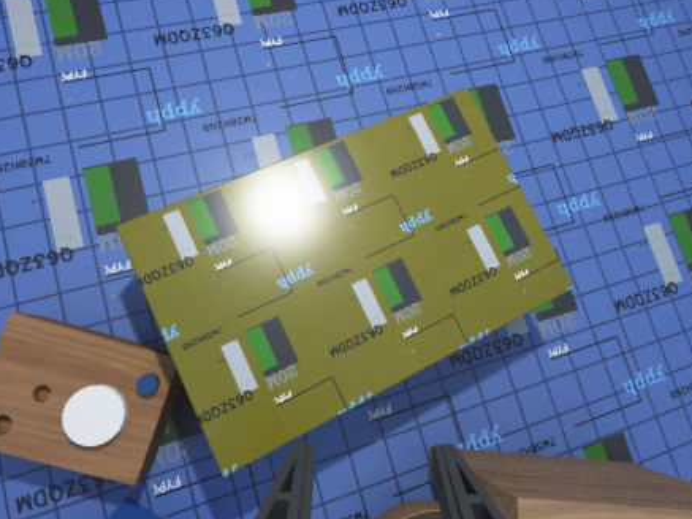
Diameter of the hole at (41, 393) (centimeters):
1.1
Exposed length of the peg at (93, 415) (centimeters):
0.8
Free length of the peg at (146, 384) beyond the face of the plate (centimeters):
0.8
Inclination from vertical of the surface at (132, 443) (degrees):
90
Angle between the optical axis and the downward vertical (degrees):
13
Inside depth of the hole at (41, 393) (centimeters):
0.9
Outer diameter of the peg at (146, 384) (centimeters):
1.3
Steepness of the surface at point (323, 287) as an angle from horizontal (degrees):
0
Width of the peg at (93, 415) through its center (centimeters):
3.5
